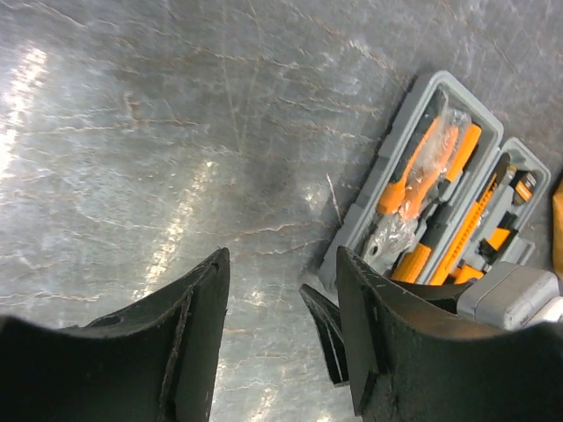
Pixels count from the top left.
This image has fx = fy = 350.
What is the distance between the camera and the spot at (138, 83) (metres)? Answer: 0.191 metres.
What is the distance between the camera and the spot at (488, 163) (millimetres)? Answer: 329 millimetres.
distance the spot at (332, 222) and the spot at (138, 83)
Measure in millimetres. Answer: 180 millimetres.
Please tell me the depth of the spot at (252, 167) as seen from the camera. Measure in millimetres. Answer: 242 millimetres.
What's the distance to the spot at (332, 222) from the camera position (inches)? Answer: 11.6 inches.
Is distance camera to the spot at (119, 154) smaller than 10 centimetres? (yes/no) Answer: No.
